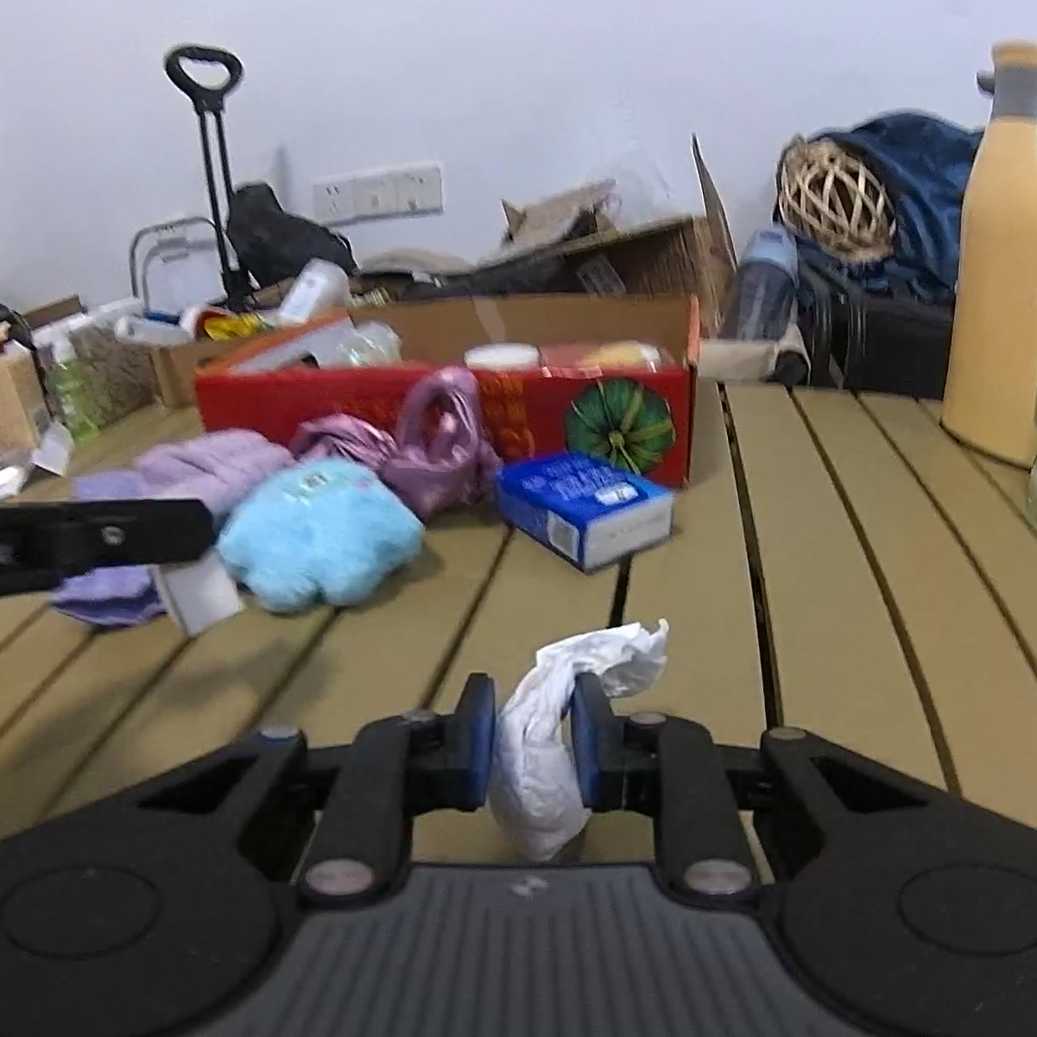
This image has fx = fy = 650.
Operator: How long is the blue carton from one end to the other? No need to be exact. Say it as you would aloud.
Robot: Eight centimetres.
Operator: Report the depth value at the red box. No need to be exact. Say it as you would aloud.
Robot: Thirty-two centimetres.
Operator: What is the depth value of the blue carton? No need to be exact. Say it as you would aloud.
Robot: Twenty-seven centimetres.
